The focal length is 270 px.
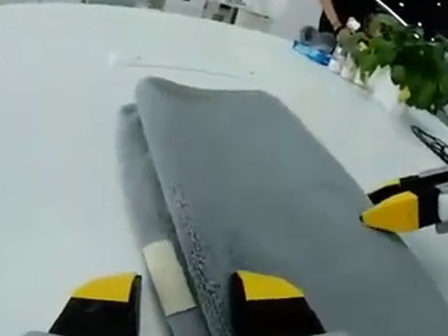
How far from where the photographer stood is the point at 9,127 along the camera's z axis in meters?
0.17

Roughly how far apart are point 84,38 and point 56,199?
1.218ft

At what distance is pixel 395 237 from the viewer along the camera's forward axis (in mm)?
186

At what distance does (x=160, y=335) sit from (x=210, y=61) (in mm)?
434

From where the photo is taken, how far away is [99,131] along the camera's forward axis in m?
0.20

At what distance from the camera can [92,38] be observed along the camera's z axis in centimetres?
39.2

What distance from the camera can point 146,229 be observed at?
149mm

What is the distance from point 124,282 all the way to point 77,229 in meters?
0.06

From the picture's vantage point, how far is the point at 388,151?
0.40 meters

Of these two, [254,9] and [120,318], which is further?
[254,9]

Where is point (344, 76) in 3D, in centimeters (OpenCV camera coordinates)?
(40.8, -29.5, 79.6)

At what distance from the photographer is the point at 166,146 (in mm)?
182

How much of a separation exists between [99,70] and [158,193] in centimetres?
21.6

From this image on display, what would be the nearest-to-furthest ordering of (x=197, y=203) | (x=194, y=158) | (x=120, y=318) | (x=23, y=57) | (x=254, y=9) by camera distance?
(x=120, y=318), (x=197, y=203), (x=194, y=158), (x=23, y=57), (x=254, y=9)

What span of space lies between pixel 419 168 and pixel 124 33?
0.62 meters

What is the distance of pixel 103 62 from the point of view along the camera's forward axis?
31.6 cm

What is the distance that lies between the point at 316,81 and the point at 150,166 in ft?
1.73

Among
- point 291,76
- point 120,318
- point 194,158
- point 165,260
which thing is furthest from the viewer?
point 291,76

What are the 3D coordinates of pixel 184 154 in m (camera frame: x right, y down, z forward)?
(-0.027, -0.009, 0.183)

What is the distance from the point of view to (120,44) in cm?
39.9

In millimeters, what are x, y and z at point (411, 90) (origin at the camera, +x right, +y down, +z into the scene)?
(523, -200, 585)

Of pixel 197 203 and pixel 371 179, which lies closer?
pixel 197 203
